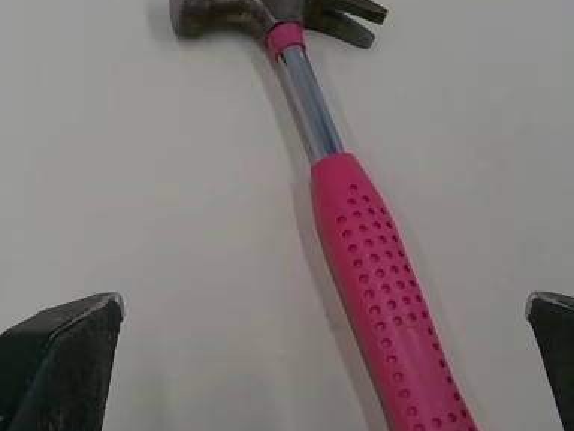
Judging by depth only, is the point at (304, 356) nearer to the viewer than the point at (366, 111)? Write 1 for yes and 0 for no.
1
Need depth of the point at (350, 382) from the camera.
163mm
In three-dimensional space, how far apart are the point at (350, 382) and the point at (305, 373)?
13mm
So how far away from us is the point at (281, 246) in this picture?
178mm
How far does the point at (464, 392) lie from the point of view of this shot?
171mm
The point at (115, 195) is how far from the camera?
172mm
Depth reading at the point at (305, 373)?
161mm
